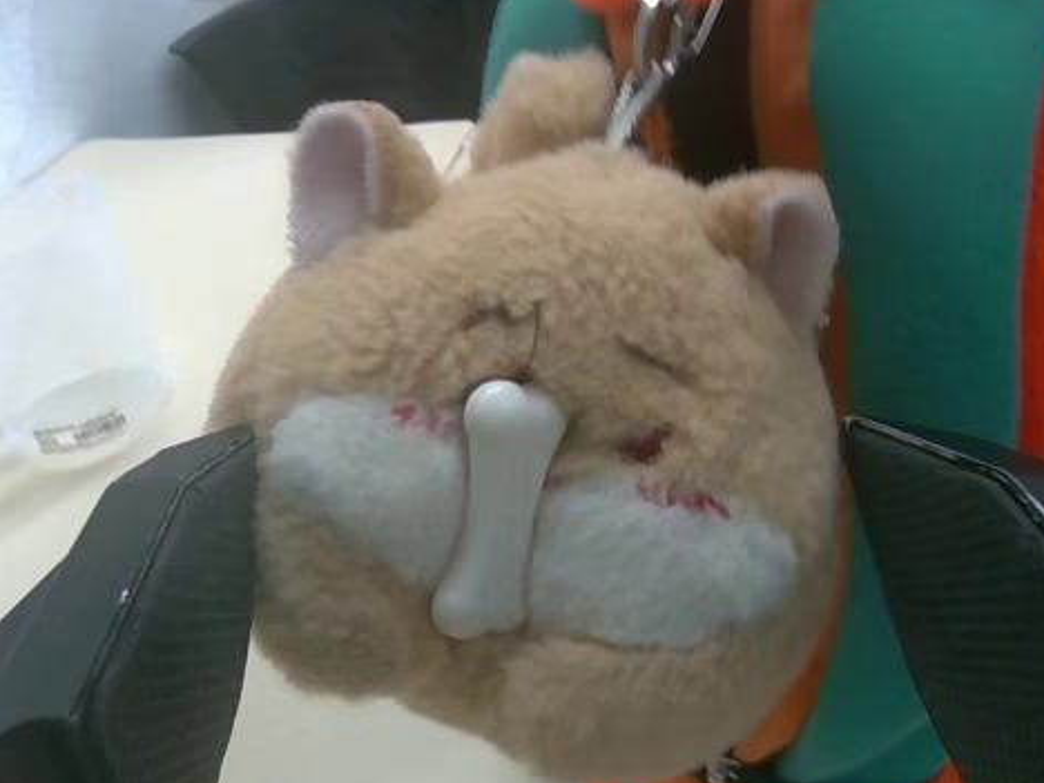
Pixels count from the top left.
Judging by the image, how wide do you think the small tan plush toy @ 523,378 is (cm)? A rough figure will do.
Answer:
7
From where this photo was taken, how far away is the small tan plush toy @ 523,378 (cm)? A rough figure will do.
Answer:
9
